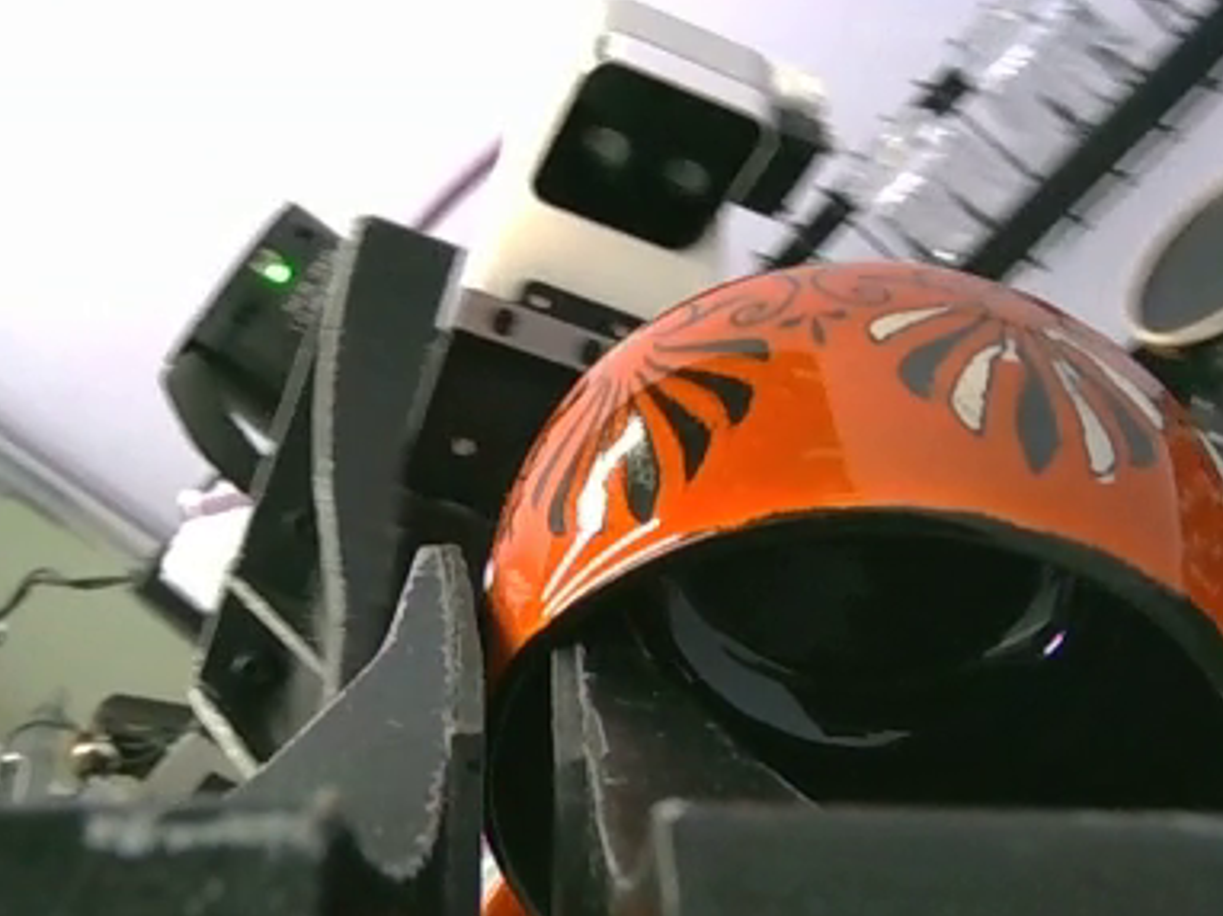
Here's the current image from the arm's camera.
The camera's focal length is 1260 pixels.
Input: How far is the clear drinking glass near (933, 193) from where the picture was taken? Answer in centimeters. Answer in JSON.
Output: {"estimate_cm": 48.5}
